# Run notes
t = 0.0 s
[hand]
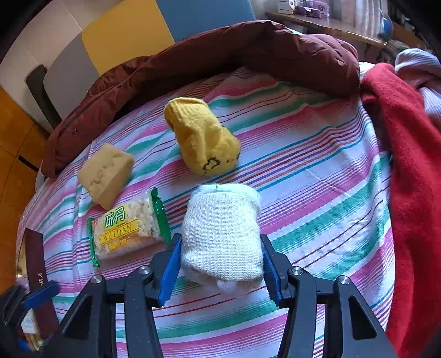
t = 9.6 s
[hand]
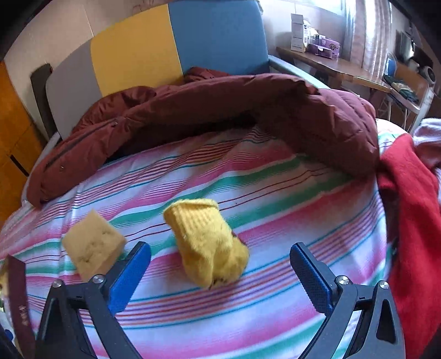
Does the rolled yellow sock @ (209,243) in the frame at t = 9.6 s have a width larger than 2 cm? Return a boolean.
True
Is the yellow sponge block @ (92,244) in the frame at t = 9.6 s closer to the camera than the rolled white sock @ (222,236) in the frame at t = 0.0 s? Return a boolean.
False
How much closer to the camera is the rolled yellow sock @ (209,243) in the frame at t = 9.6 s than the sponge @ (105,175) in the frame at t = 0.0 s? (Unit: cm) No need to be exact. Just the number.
6
